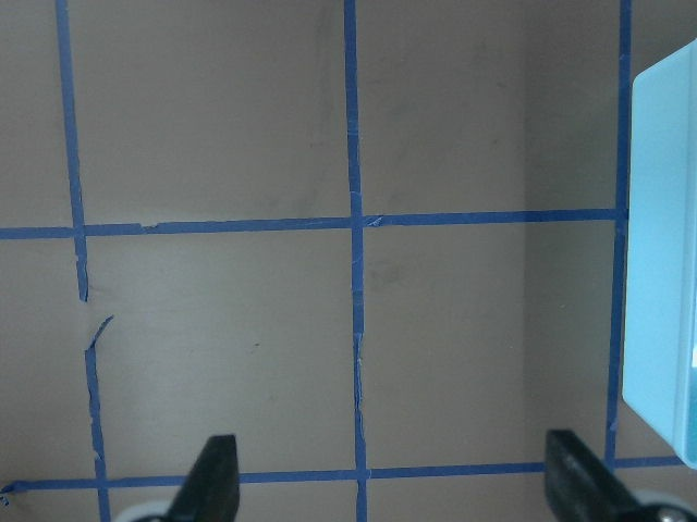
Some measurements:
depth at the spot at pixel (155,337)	46 centimetres
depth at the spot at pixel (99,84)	43 centimetres
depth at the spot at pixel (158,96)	43 centimetres
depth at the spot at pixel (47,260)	45 centimetres
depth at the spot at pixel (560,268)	46 centimetres
